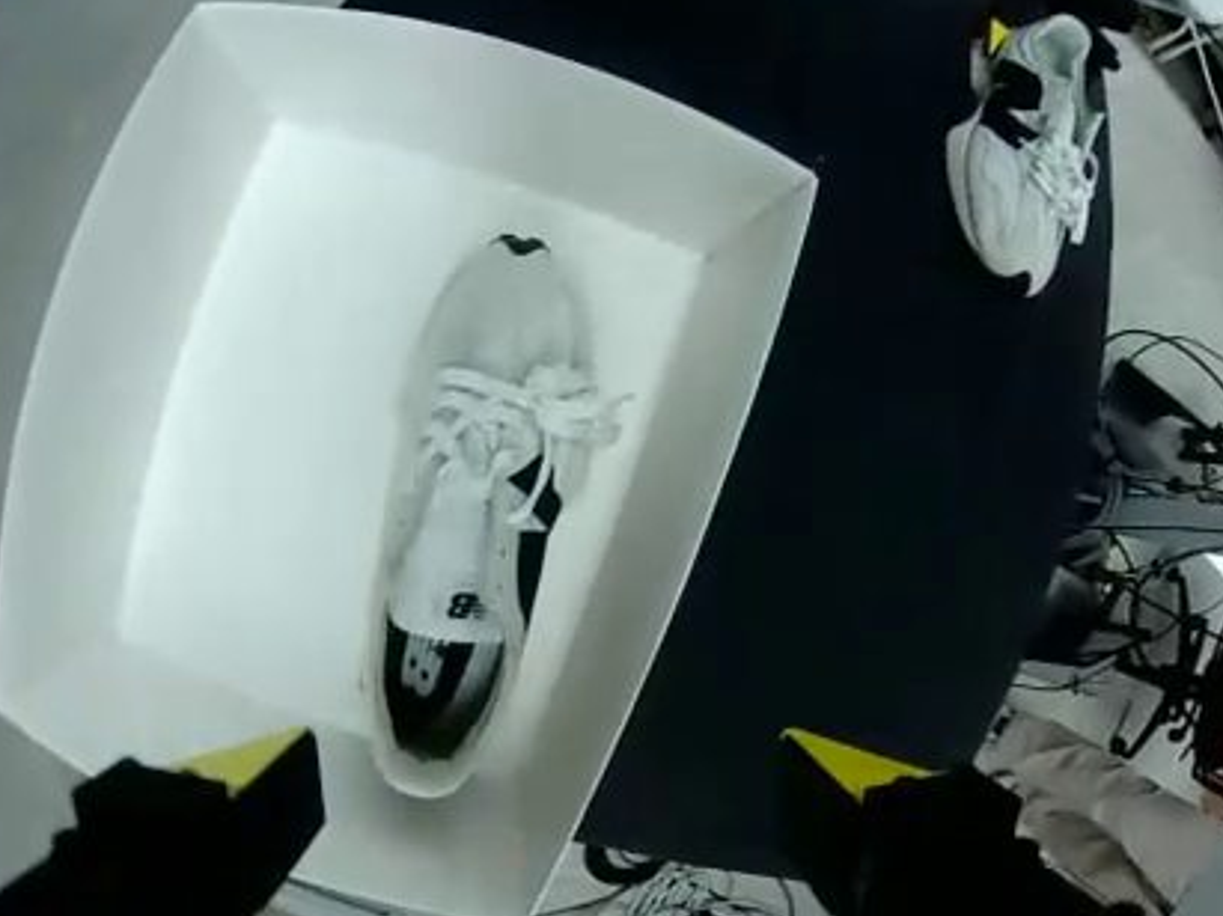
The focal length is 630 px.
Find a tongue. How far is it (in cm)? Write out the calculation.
Position in the image: (438, 596)
Edges: (446, 483), (446, 640)
Apparent size = 640 - 483 = 157 px
Physical size ≈ 7.3 cm
Distance from the camera = focal length * physical size / apparent size = 630 * 7.3 / 157 = 29.3 cm
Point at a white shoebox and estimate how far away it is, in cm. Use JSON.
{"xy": [310, 162], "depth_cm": 33.4}
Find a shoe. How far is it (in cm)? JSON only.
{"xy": [504, 414], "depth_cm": 28.7}
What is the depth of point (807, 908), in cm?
132.0
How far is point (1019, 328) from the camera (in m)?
0.39
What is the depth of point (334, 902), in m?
1.23
